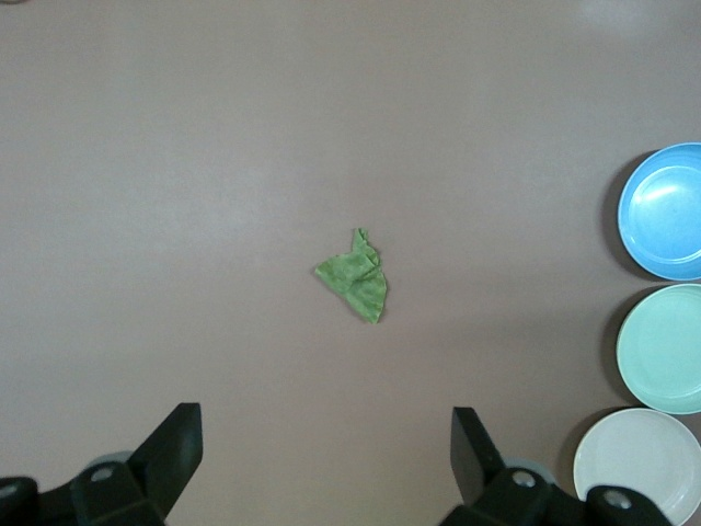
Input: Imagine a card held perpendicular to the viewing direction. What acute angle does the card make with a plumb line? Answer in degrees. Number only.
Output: 86
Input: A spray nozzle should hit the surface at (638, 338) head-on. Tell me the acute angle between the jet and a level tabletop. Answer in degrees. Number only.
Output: 83
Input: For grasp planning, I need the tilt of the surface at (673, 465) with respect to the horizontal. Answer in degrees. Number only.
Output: 10
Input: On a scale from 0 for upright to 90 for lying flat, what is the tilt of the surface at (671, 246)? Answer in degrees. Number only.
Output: 88
